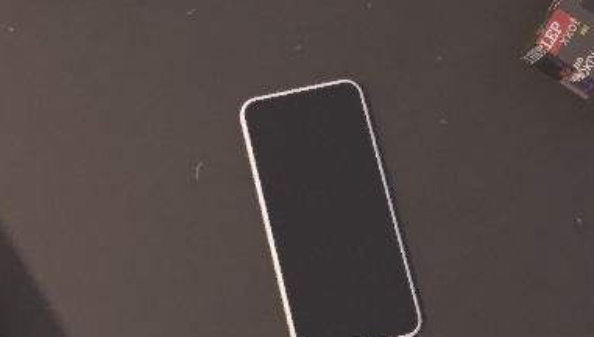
Q1. Work out how far the spot at pixel column 552, row 233 is from the camera's viewpoint.
A1. Approx. 553mm.

Q2. Estimate the distance between the camera and the phone at column 329, row 219.
A2. Approx. 527mm.

Q3. Quick sanity check: the spot at pixel column 406, row 264 more than 1200mm out from the camera? (Y/N)
A3. N.

Q4. From where this photo was taken, how far away is the spot at pixel column 343, row 230?
A4. Approx. 527mm.

Q5. More than 200mm between the camera and the spot at pixel column 286, row 219? (Y/N)
A5. Y.

Q6. In three-dimensional space, how far apart are the spot at pixel column 103, row 41 and the phone at column 329, row 219?
A6. Approx. 173mm.

Q7. Camera-to-spot at pixel column 156, row 175 range?
A7. Approx. 526mm.

